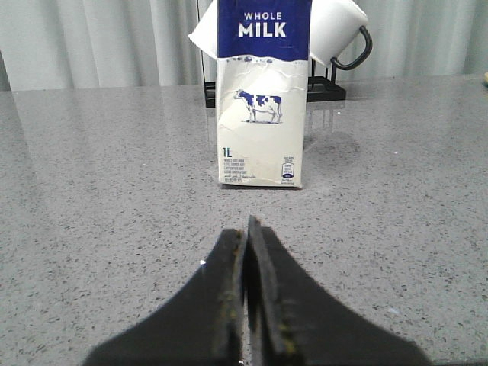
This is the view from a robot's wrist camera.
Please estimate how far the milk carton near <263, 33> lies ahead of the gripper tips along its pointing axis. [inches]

7.9 inches more.

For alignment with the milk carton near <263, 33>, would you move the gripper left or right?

Pretty sure it's right.

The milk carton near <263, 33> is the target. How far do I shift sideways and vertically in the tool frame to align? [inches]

It's 0.7 inches right and 2.6 inches up in the gripper's frame.

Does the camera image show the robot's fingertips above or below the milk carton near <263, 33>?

The robot's fingertips appear below the milk carton near <263, 33> in the camera image.

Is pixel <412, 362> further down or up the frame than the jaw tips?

Pixel <412, 362> is further down in the frame.

